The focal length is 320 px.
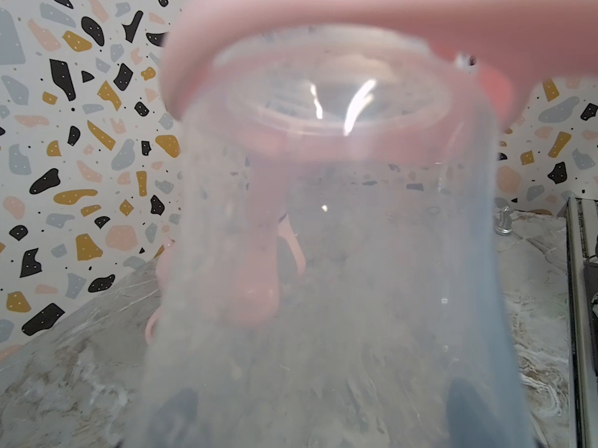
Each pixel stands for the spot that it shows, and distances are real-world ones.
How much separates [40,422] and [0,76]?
0.444m

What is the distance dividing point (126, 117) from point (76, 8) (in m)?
0.170

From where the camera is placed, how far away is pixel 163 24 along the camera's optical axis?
639mm

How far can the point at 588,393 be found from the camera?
1.116 ft

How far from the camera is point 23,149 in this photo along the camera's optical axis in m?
0.510

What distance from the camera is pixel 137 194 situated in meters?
0.670

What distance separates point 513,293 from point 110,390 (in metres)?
0.581

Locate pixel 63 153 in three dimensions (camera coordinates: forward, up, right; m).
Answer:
(0.553, 0.112, -0.393)

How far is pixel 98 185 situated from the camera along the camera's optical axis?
0.604 metres

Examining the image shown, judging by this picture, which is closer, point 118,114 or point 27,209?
point 27,209

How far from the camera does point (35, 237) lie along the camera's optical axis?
54.5 centimetres

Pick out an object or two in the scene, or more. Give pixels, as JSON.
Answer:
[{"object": "bottle", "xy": [333, 286]}]

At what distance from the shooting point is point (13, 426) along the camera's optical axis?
1.357ft

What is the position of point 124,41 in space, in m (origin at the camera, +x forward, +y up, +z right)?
(0.589, 0.313, -0.317)

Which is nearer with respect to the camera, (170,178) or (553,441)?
(553,441)

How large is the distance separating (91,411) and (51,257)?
0.912 feet

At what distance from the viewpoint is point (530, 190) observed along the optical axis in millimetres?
675

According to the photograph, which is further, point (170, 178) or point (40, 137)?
point (170, 178)
